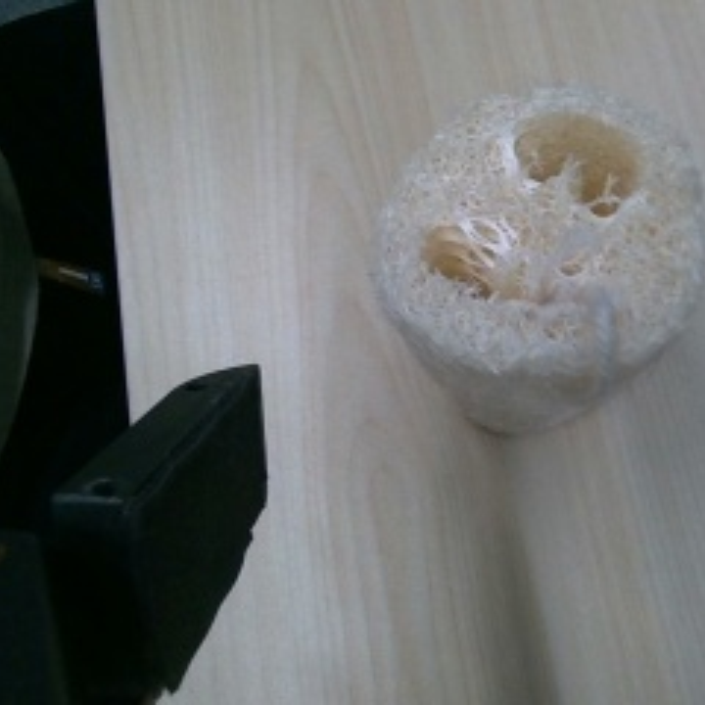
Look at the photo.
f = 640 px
In this image, is the pale round loofah sponge narrower than 41 mm? No.
